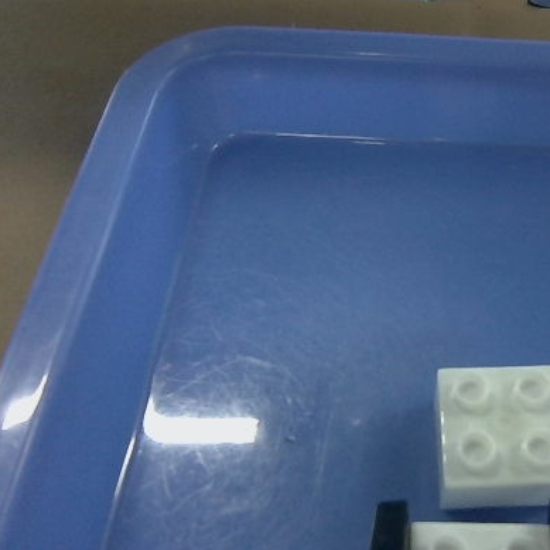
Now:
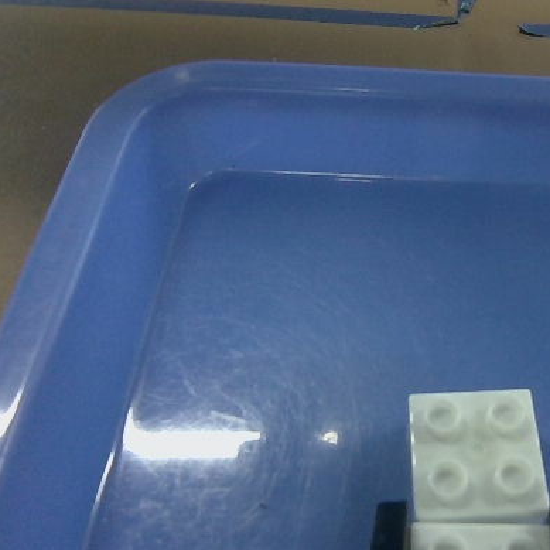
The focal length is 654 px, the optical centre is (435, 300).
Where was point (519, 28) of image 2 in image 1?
[527, 0]
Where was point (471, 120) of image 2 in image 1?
[482, 85]
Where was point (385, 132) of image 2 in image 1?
[399, 96]
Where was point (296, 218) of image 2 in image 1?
[313, 180]
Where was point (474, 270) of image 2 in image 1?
[484, 229]
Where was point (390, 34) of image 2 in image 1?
[402, 5]
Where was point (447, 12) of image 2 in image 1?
out of view
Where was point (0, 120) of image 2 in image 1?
[28, 88]
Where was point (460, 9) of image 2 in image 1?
out of view
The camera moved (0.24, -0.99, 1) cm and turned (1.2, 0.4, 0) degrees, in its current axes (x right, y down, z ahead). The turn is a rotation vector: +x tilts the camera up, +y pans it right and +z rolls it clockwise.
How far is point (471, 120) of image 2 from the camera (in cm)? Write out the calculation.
Match in image 1: (482, 85)
Lens distortion: small
With the camera's turn undone = (482, 85) rotated by (-1.2, -0.4, 0) degrees = (477, 100)
Shift in y = 100 - 120 = -20 px
Pixels from centre = 100 - 300 = -200 px
Depth = (focal length * move down - pixels from centre * move ahead) / shift = (654 * (-0.99) - (-200) * 1) / (-20) = (-647.46 - (-200)) / (-20) = -447.46 / (-20) = 22.4 cm
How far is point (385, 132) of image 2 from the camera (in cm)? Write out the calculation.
Match in image 1: (399, 96)
Lens distortion: small
With the camera's turn undone = (399, 96) rotated by (-1.2, -0.4, 0) degrees = (395, 111)
Shift in y = 111 - 132 = -21 px
Pixels from centre = 111 - 300 = -189 px
Depth = (focal length * move down - pixels from centre * move ahead) / shift = (654 * (-0.99) - (-189) * 1) / (-21) = (-647.46 - (-189)) / (-21) = -458.46 / (-21) = 21.8 cm
